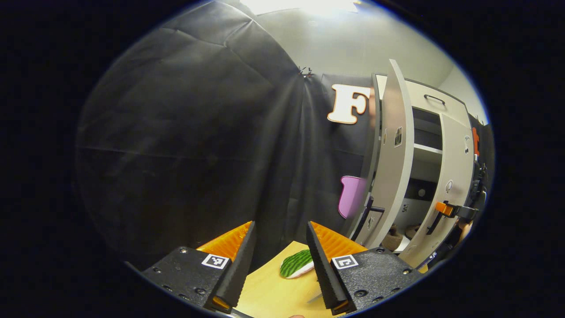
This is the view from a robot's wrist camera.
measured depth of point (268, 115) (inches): 21.4
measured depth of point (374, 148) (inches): 14.8
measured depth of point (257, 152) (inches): 20.9
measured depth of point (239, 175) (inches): 18.2
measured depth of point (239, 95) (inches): 15.4
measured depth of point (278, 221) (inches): 29.9
